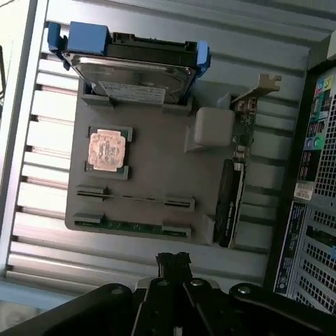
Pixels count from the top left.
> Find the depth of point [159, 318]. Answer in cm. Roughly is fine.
8
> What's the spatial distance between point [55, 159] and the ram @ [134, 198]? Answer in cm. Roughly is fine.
12
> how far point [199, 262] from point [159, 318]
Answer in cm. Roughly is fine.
30
